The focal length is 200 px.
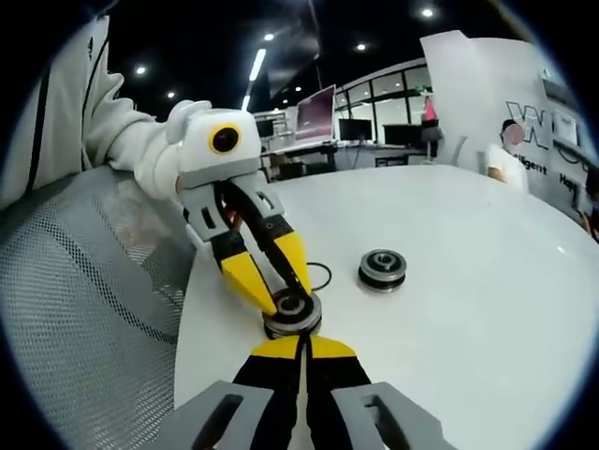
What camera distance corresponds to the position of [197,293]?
17.5 centimetres

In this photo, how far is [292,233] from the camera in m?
0.15

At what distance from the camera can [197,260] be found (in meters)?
0.23

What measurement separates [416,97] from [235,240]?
3636 millimetres

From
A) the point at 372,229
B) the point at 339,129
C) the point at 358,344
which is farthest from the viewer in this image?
the point at 339,129

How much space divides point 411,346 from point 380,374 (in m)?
0.03

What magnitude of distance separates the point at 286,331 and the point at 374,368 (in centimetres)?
6.1

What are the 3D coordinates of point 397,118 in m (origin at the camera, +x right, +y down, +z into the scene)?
(1.727, -2.159, 2.800)

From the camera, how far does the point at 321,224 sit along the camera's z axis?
0.29 m

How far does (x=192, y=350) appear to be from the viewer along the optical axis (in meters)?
0.12

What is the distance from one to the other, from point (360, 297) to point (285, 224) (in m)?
0.09

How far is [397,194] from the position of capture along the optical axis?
1.284 ft

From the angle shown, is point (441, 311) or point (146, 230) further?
point (146, 230)

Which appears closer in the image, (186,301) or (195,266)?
(186,301)

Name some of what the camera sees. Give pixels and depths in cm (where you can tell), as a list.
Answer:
- wheel (292,314): 12.3 cm
- thin black rubber ring (329,274)

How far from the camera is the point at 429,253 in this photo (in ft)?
0.63

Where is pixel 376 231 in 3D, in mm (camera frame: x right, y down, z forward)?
(100, -9, 252)

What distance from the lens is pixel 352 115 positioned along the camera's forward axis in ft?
12.69
